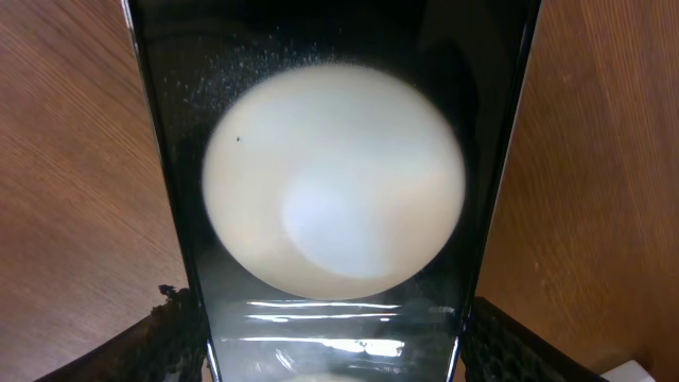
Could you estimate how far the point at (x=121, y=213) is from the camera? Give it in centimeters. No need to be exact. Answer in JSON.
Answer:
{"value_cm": 24}
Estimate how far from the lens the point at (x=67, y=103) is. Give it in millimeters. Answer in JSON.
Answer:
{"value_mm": 203}
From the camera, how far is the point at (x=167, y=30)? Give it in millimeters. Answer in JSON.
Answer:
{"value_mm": 63}
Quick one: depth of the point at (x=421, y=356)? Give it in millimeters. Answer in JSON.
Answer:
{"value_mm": 95}
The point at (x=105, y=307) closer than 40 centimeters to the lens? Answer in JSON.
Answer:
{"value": true}
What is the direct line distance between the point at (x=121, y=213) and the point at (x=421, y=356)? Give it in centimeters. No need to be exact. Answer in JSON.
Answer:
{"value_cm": 23}
